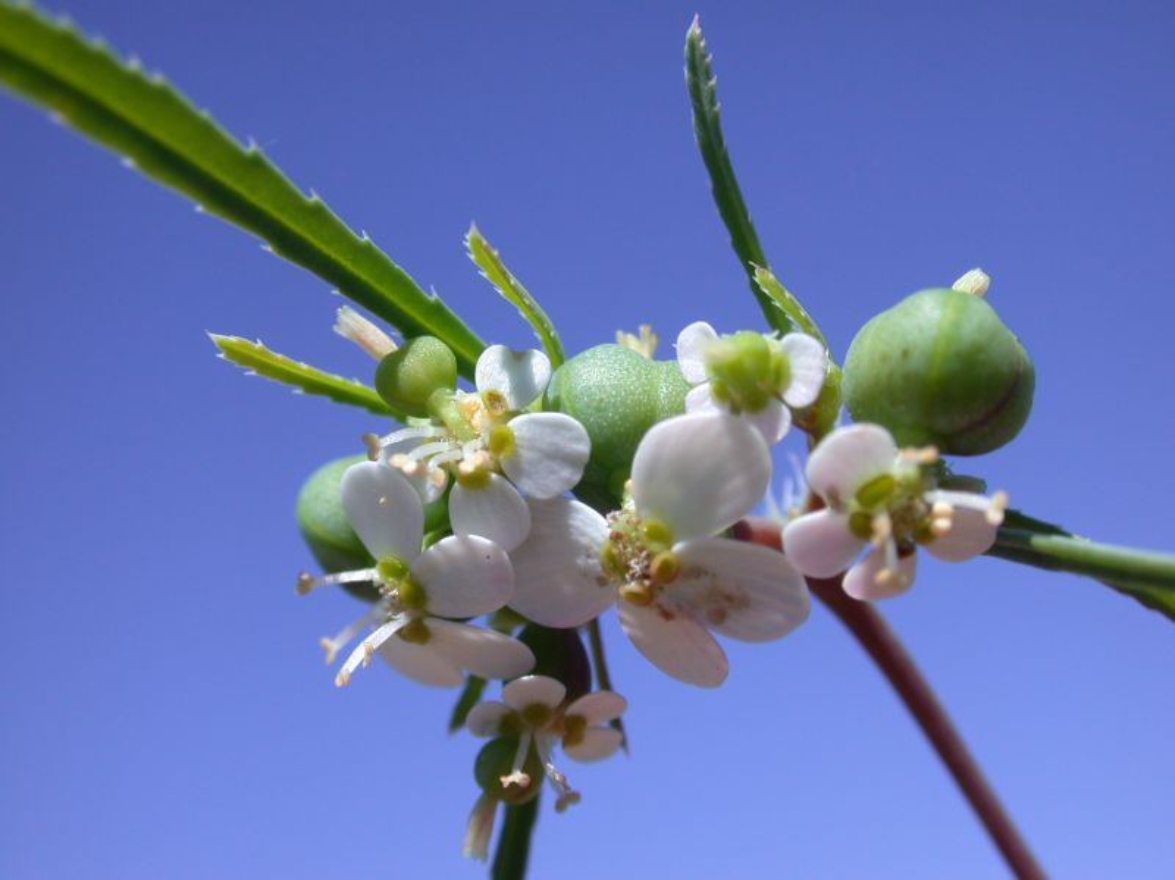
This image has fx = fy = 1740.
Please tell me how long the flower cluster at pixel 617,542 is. Roughly 17 millimeters at its longest.
